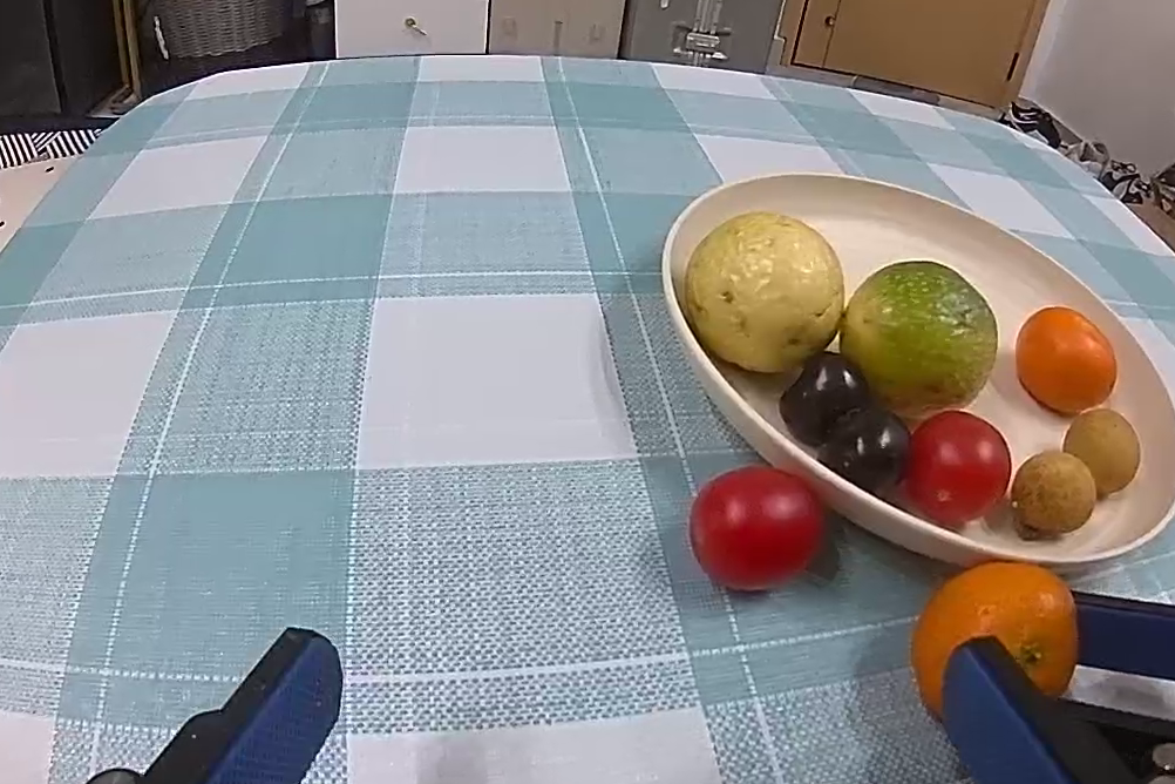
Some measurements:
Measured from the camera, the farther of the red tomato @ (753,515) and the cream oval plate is the cream oval plate.
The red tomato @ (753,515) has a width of 3.1 centimetres.
